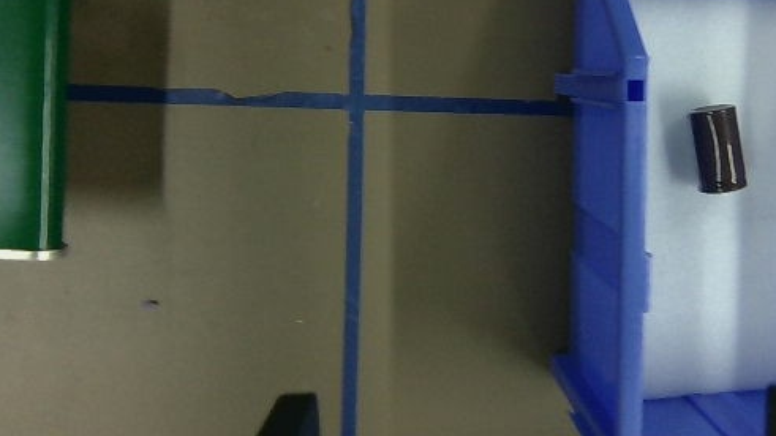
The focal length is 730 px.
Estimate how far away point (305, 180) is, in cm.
46.2
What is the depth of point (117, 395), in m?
0.456
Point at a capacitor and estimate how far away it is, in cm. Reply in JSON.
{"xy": [716, 122], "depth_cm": 45.4}
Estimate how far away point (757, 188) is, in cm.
49.1
